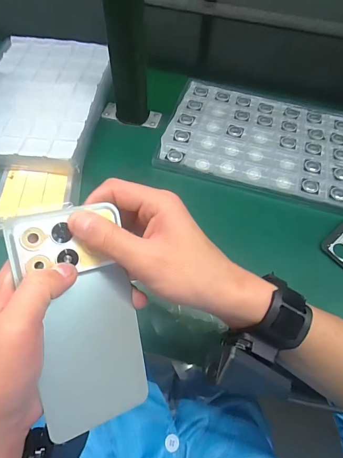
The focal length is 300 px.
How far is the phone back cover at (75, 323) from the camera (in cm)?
21.1
